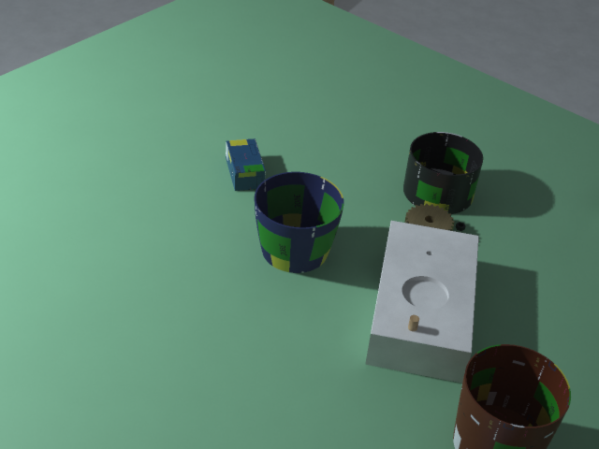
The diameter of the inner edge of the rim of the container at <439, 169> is 8 centimetres.
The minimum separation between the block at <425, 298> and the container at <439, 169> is 8 centimetres.
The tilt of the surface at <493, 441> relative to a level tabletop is 86 degrees.
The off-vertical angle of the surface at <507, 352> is 3 degrees.
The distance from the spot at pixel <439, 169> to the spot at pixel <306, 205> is 20 centimetres.
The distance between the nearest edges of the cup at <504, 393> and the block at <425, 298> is 3 centimetres.
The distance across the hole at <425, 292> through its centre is 5 centimetres.
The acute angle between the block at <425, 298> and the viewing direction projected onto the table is 8 degrees.
